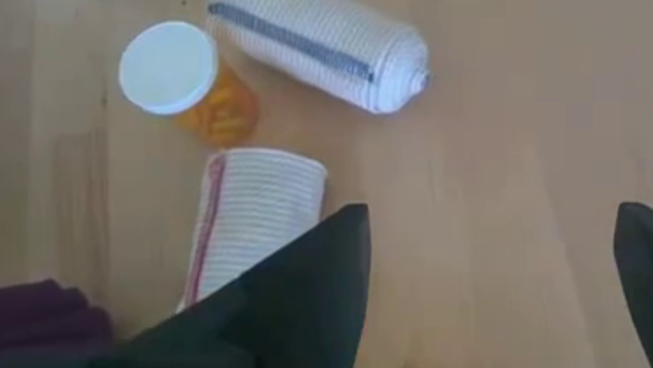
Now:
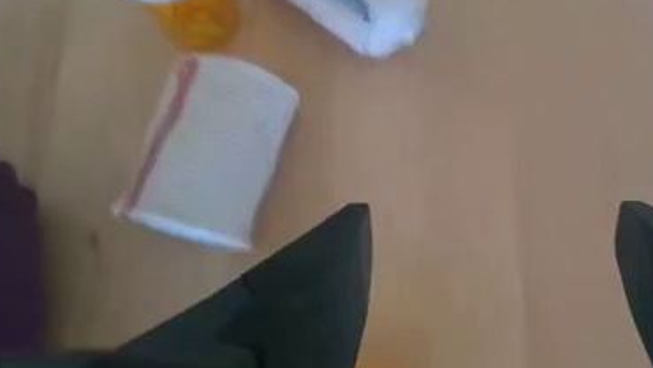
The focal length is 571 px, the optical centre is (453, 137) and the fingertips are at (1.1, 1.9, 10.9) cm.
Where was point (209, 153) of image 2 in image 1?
[252, 242]
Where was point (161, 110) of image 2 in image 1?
[201, 210]
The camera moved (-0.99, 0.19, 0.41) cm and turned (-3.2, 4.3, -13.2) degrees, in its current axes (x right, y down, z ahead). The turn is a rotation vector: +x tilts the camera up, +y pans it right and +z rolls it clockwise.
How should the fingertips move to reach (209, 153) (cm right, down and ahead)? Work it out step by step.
Match in image 1: (252, 242)
Lens distortion: small
With the camera's turn undone = (252, 242) rotated by (3.2, -4.3, 13.2) degrees = (189, 158)
Disparity in x = 189 - 209 = -20 px
Pixels from centre = 189 - 453 = -264 px
Depth = (focal length * move right - pixels from centre * move ahead) / disparity = (571 * (-0.99) - (-264) * 0.41) / (-20) = (-565.29 - (-108.24)) / (-20) = -457.05 / (-20) = 22.9 cm
Right of the camera = (x - centre x) * depth / focal length = (209 - 453) * 22.9 / 571 = -9.8 cm
Down from the camera = (y - centre y) * depth / focal length = (153 - 137) * 22.9 / 571 = 0.6 cm
Offset = (right, down, depth) - fingertips = (-9.8, 0.6, 22.9) - (1.1, 1.9, 10.9) = (-10.9, -1.3, 12.0) cm
Between the fingers? no
